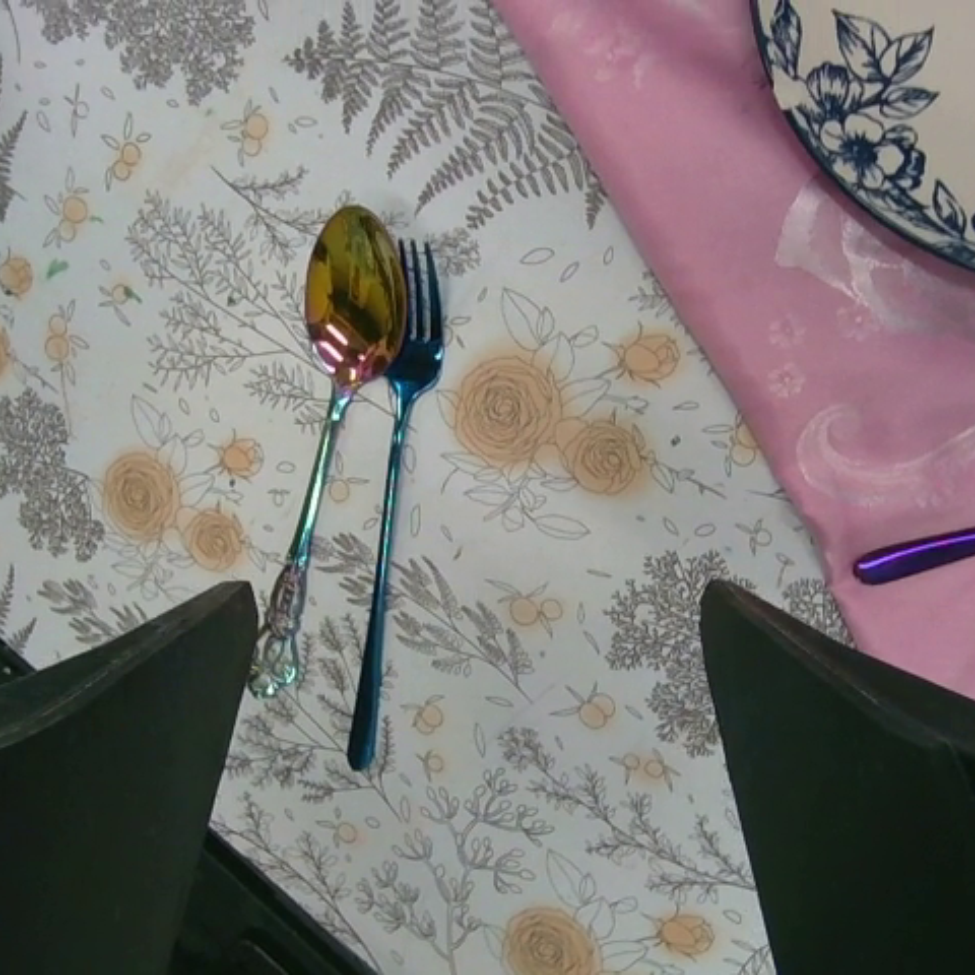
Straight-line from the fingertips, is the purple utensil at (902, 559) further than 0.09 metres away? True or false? true
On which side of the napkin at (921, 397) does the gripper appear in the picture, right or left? left
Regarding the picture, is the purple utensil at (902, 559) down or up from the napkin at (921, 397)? down
